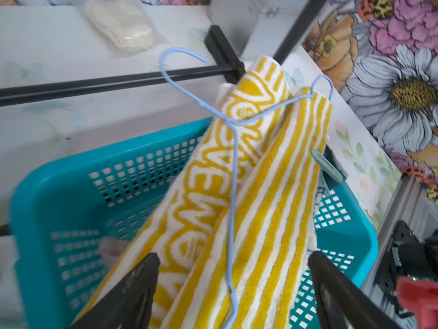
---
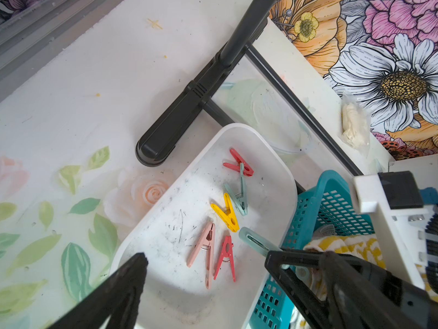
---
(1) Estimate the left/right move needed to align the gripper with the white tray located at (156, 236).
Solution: Left 103 mm.
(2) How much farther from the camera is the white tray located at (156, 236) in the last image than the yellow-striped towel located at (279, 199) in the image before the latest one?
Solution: 57 mm.
